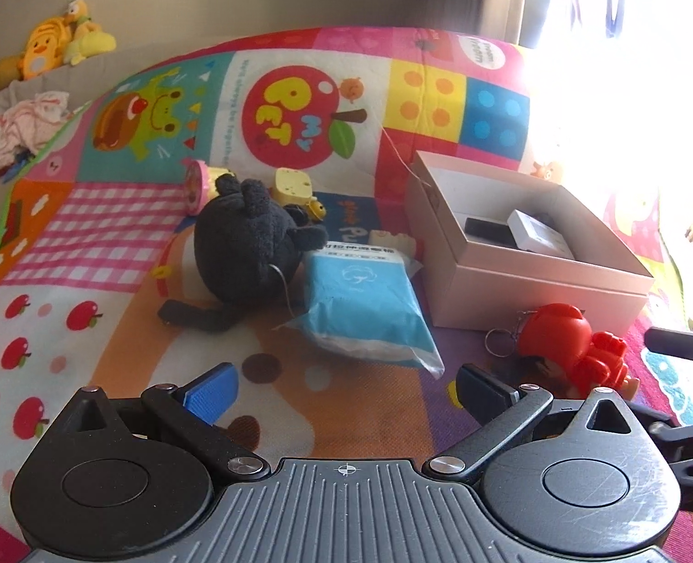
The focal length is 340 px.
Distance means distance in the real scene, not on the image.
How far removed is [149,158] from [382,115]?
29.2cm

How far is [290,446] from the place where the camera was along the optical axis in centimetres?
15.4

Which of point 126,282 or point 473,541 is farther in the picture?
point 126,282

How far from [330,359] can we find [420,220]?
0.16 metres

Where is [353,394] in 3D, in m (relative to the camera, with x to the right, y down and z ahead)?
(0.004, 0.063, 0.184)

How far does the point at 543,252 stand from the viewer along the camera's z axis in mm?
301

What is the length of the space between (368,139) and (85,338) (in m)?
0.36

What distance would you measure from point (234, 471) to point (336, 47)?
45.4 cm

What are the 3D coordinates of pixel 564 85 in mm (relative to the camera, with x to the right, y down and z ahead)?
(334, -302, 379)

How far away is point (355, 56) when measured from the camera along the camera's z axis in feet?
1.18

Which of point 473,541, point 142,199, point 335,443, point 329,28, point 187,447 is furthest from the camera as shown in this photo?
point 329,28

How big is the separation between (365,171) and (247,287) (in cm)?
26.5

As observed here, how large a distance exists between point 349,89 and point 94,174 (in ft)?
1.14

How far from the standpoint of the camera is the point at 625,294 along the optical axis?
0.686 feet

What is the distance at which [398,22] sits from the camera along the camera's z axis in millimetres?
947

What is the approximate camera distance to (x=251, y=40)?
37.4 centimetres

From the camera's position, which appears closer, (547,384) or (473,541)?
(473,541)

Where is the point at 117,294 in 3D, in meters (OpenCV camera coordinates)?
(-0.175, 0.010, 0.217)

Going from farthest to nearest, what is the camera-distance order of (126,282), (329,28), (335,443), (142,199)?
(329,28) > (142,199) > (126,282) > (335,443)

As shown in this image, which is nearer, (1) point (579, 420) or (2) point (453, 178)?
(1) point (579, 420)

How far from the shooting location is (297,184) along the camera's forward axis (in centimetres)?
34.1

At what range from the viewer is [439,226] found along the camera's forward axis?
24.2 centimetres

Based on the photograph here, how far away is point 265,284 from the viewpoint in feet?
0.62
